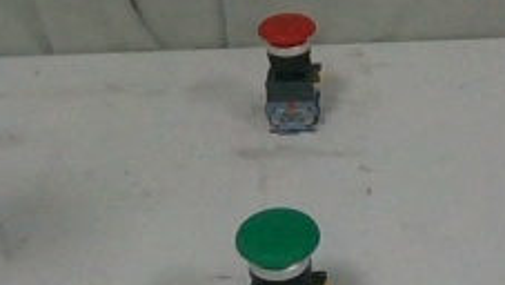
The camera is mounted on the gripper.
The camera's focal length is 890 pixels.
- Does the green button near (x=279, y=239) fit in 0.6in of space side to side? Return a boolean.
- false
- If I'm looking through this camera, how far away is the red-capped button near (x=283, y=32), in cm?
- Looks like 58.0cm.
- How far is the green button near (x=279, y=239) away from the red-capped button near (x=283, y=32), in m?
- Looks like 0.213m.
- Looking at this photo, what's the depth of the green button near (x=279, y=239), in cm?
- Its depth is about 39.6cm.
